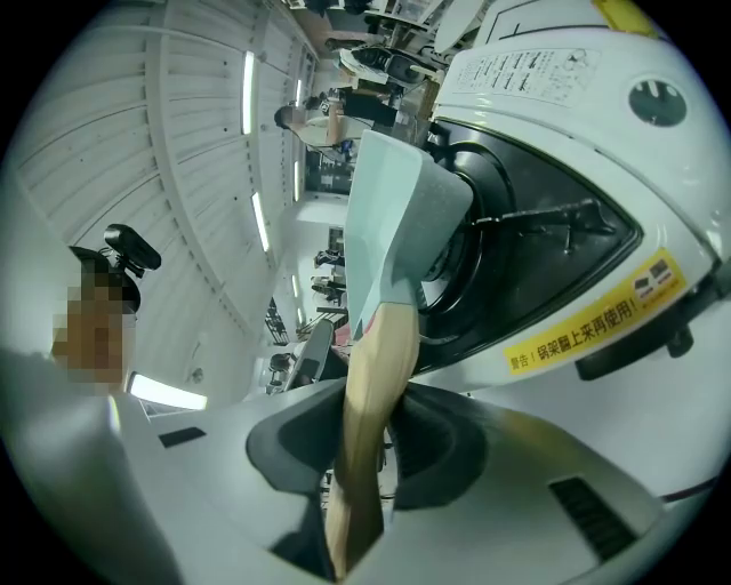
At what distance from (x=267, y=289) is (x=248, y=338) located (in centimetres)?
159.1

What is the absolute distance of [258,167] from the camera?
2.714 m

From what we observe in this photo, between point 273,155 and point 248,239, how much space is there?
95.08 inches

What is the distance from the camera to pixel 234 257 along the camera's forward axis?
9.468 feet

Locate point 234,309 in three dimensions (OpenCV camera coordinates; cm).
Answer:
(-252.1, 29.2, 276.7)

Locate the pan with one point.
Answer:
(388, 217)

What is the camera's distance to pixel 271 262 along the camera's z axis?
4.667 m

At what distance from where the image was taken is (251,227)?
338.5 centimetres

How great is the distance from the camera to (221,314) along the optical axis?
2.554 m

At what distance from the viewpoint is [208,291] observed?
2171 millimetres

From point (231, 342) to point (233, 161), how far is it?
3433 mm

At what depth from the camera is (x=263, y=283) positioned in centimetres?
451.0

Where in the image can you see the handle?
(370, 389)

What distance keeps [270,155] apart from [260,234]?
2290 millimetres

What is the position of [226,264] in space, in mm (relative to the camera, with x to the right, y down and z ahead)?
(-2623, -540, 2640)

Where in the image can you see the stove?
[547,136]

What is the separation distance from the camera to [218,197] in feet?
6.663
